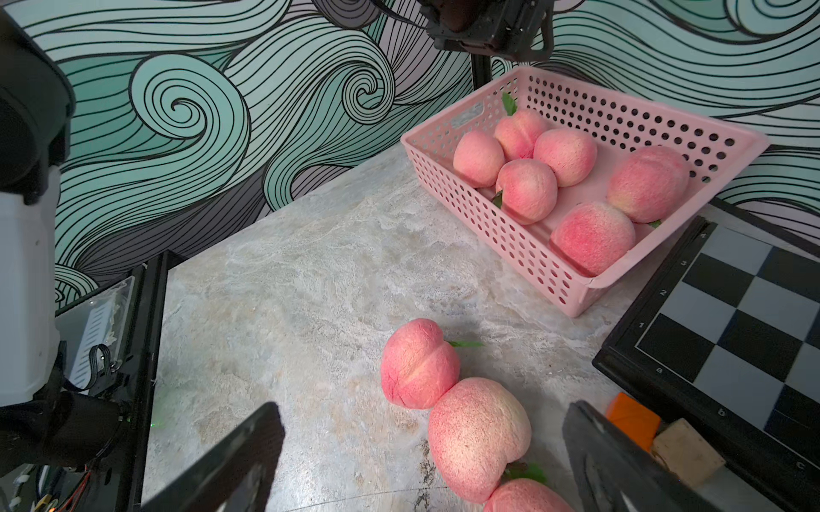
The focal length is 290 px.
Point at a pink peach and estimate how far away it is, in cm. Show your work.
Pixel: (565, 146)
Opposite edges: (548, 130), (587, 175)
Size in the image = √((587 - 548)² + (175 - 130)²) = 60 px
True size ≈ 7.4 cm
Depth = focal length · true size / size in the image = 290 · 7.4 / 60 = 35.8 cm
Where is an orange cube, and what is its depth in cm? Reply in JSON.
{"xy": [630, 417], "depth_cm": 22.4}
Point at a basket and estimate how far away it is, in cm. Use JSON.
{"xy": [628, 123], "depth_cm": 38.6}
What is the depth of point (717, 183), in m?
0.274
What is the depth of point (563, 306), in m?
0.302
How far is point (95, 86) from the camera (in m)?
0.395
